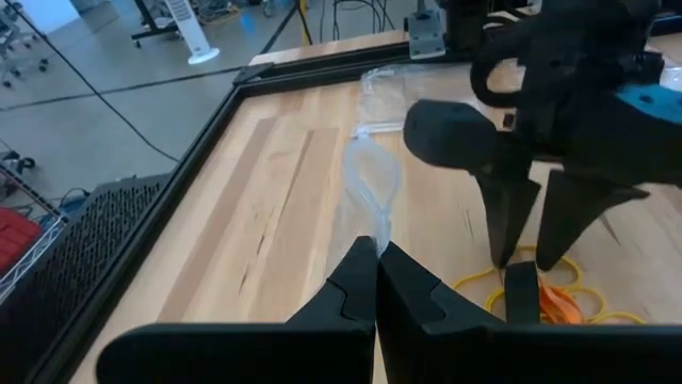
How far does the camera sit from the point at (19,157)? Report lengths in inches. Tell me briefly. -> Along the camera's viewing axis, the point at (19,157) is 88.9in out.
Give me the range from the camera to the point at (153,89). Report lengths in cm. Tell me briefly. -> The point at (153,89) appears at a camera distance of 285.2cm.
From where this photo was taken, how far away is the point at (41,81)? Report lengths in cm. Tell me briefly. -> Looking through the camera, the point at (41,81) is about 376.3cm away.
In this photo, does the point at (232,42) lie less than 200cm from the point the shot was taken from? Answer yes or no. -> No
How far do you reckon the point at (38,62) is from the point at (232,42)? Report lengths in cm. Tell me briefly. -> The distance of the point at (38,62) from the point at (232,42) is about 290.9cm.
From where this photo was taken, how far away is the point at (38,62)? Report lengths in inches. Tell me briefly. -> The point at (38,62) is at a depth of 167.6in.
